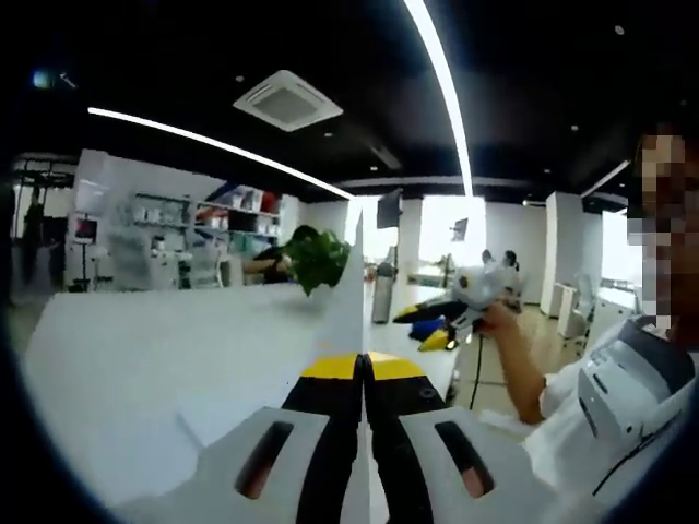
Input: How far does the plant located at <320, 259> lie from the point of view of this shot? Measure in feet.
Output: The camera is 2.9 ft from the plant located at <320, 259>.
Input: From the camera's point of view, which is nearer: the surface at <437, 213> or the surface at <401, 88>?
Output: That's the surface at <401, 88>.
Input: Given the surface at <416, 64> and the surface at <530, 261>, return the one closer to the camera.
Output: The surface at <416, 64>, it seems.
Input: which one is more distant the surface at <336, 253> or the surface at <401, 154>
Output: The farther one is the surface at <401, 154>.
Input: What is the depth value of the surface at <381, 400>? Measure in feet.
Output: Close to 0.2 ft.
